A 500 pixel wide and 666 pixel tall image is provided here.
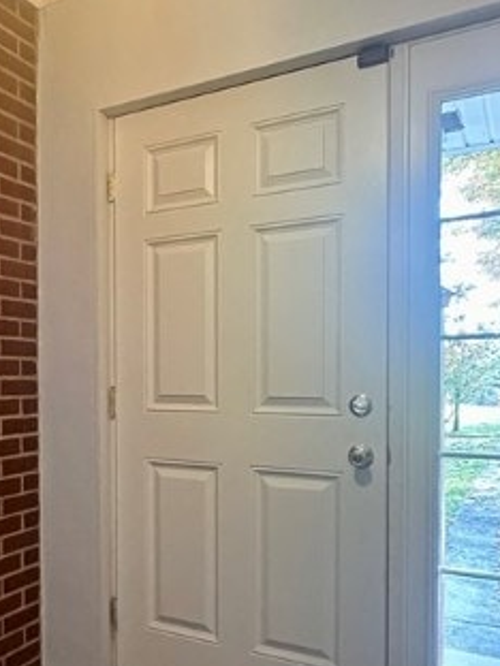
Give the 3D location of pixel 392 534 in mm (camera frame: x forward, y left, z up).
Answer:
(1917, -389, -599)

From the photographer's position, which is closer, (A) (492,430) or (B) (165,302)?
(A) (492,430)

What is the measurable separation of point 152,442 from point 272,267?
730 mm

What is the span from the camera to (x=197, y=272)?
7.16ft

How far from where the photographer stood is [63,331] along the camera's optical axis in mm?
2269

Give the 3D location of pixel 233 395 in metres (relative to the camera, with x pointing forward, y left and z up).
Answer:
(2.12, 0.07, -0.22)

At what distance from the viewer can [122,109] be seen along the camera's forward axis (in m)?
2.28

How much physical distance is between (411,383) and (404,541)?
456 mm

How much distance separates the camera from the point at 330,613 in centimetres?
197

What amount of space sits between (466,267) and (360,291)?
0.91 ft

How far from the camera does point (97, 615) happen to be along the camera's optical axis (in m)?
2.13

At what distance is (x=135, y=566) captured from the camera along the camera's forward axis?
219 cm

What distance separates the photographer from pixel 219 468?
213 cm

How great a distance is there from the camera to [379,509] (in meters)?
1.94

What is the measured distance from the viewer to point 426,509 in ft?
6.23

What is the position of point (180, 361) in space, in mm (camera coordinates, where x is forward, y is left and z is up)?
(2189, 258, -110)

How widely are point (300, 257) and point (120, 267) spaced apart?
649 millimetres

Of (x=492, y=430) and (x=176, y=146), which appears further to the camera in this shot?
(x=176, y=146)

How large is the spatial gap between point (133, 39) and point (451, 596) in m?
2.03

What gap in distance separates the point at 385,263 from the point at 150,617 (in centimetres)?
143
